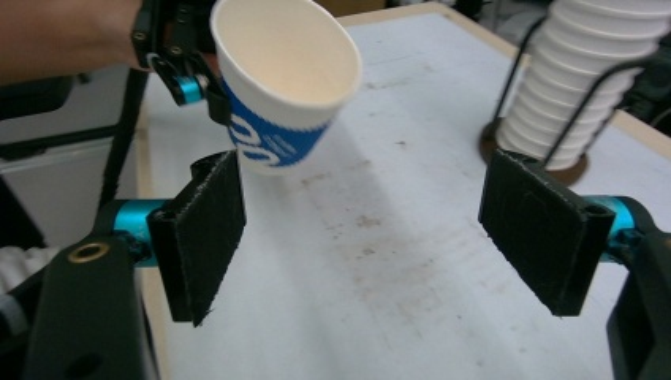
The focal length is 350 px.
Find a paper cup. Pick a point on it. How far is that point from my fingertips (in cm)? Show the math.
Where the fingertips would meet: pixel (362, 209), depth ≈ 11.2 cm
Paper cup: pixel (287, 53), depth ≈ 20.1 cm
Ahead = object depth − fingertip depth = 20.1 − 11.2 = 8.9 cm
Right of the fingertips ≈ -3.7 cm
Down from the fingertips ≈ -8.6 cm
Straight-line distance = √(ahead² + right² + down²) = √(8.9² + (-3.7)² + (-8.6)²) = 12.9 cm
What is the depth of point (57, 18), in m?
0.268
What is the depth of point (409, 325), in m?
0.244
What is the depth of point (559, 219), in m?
0.077
